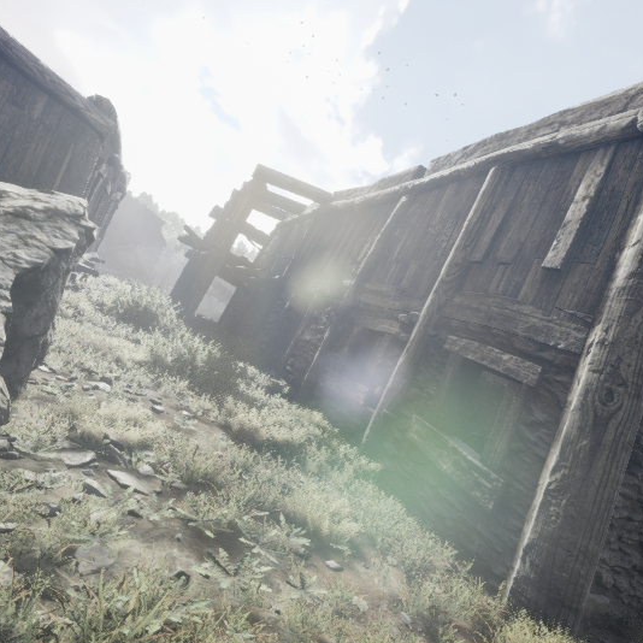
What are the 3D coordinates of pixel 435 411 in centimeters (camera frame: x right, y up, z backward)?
(138, -108, -457)

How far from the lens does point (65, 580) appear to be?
1.61m

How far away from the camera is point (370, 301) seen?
23.1ft

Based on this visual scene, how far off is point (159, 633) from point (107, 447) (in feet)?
4.68

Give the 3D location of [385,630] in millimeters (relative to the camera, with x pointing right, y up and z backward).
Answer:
(356, -1686, -2064)

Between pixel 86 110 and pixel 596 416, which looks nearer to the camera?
pixel 596 416

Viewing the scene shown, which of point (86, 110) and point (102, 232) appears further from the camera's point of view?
point (102, 232)

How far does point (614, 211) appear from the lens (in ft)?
12.6

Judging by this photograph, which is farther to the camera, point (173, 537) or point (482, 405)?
point (482, 405)

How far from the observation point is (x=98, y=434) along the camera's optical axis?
272 cm

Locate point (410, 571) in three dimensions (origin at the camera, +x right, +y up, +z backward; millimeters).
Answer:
(667, -1867, -2823)

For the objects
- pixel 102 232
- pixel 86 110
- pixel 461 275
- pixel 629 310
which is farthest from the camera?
pixel 102 232

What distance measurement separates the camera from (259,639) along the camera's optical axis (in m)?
1.70

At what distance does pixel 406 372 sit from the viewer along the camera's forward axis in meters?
5.21

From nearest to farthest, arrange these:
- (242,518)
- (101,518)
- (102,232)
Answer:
(101,518) < (242,518) < (102,232)

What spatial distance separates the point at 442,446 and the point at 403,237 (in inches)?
165

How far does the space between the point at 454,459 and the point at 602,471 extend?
137 cm

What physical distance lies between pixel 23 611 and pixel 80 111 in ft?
24.6

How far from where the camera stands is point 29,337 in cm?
252

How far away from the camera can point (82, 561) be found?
1724 mm

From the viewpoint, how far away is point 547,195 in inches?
186

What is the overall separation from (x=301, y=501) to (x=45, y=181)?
6775mm

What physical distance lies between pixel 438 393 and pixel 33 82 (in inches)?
307
